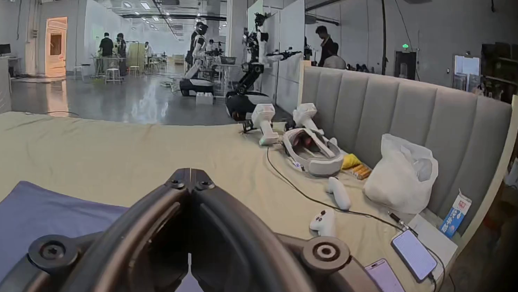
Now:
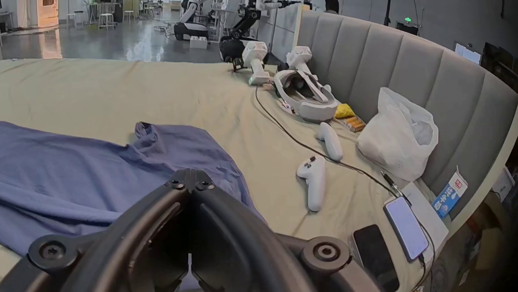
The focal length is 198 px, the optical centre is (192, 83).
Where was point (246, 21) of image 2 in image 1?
[250, 76]
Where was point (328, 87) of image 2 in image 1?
[334, 140]
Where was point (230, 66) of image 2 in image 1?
[240, 127]
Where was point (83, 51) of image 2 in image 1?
[90, 105]
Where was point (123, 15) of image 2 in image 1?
[129, 70]
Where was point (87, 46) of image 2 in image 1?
[94, 100]
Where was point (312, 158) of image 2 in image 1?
[322, 212]
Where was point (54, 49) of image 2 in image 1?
[60, 100]
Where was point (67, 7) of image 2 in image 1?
[75, 59]
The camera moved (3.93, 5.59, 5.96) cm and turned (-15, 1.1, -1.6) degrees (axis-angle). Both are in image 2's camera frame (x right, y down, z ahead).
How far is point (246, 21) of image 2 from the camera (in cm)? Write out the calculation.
Same point in image 1: (250, 76)
Lens distortion: small
Corrected for the turn = (250, 76) rotated by (15, -1.1, 1.6) degrees = (249, 24)
Shift in x = 249 - 246 = 3 px, too small to triangulate
Estimated depth ≈ 257.4 cm
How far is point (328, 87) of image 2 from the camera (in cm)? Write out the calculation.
Same point in image 1: (334, 140)
Lens distortion: too large to triangulate
Estimated depth ≈ 69.7 cm
